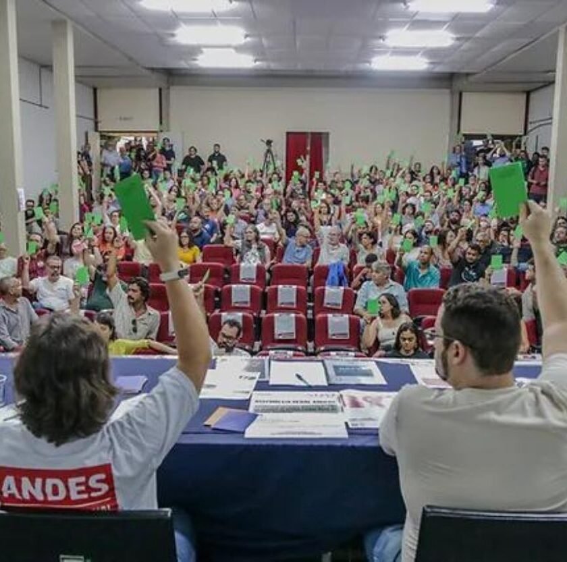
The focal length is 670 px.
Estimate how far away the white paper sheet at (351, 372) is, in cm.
263.7
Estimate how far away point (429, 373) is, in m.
2.58
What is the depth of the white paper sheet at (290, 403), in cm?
227.3
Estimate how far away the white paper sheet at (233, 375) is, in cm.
253.1
